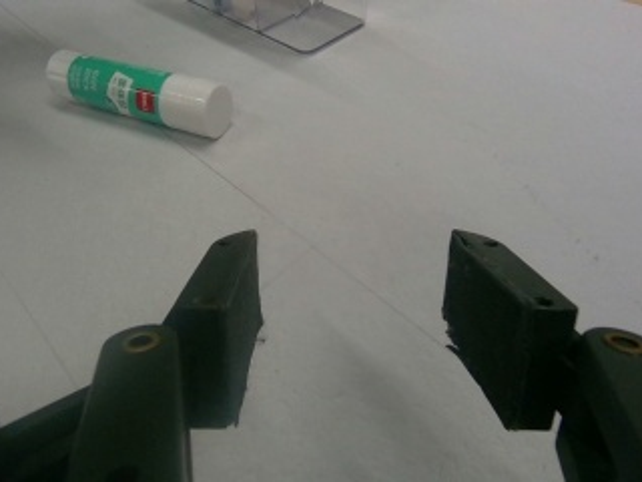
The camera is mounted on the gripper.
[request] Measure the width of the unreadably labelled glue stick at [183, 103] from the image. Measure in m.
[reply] Around 0.023 m
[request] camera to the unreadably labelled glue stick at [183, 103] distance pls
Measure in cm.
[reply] Around 20.2 cm
